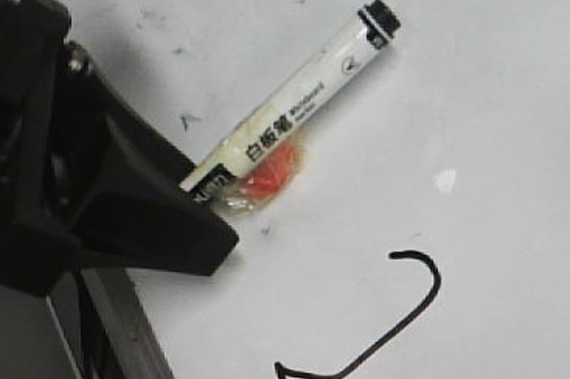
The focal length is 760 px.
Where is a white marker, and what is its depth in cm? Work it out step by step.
Location: (351, 50)
Edge pixels: (277, 90), (305, 119)
Apparent size = √((305 - 277)² + (119 - 90)²) = 40 px
Real size ≈ 1.4 cm
Distance from the camera = focal length · real size / apparent size = 760 · 1.4 / 40 = 26.6 cm
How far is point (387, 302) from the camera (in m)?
0.26
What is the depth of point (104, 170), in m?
0.23
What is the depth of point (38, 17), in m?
0.23
